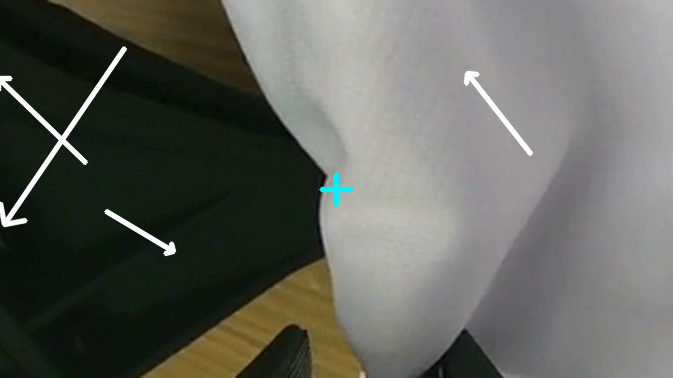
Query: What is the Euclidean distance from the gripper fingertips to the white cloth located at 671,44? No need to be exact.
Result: Straight-line range from the fingertips to the white cloth located at 671,44: 0.08 metres.
